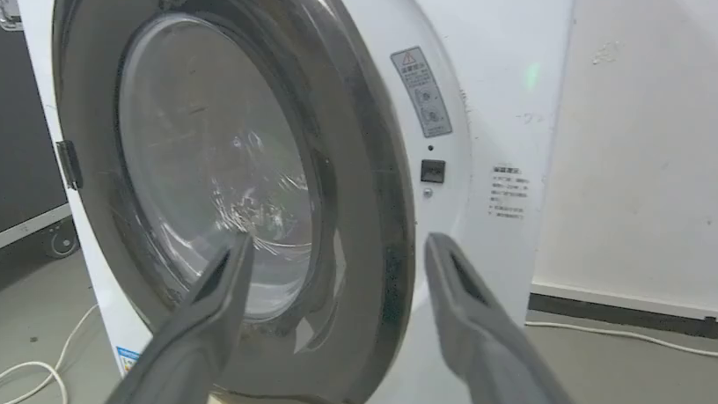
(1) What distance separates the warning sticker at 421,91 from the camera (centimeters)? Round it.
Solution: about 39 centimeters
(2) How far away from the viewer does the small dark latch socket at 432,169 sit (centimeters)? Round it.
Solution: about 42 centimeters
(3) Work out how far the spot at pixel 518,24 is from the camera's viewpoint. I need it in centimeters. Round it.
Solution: about 34 centimeters
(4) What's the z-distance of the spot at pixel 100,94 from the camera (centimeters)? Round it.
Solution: about 47 centimeters
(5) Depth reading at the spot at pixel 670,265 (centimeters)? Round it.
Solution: about 87 centimeters
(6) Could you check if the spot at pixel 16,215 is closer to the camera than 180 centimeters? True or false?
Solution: true
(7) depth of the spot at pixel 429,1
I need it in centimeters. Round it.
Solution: about 35 centimeters
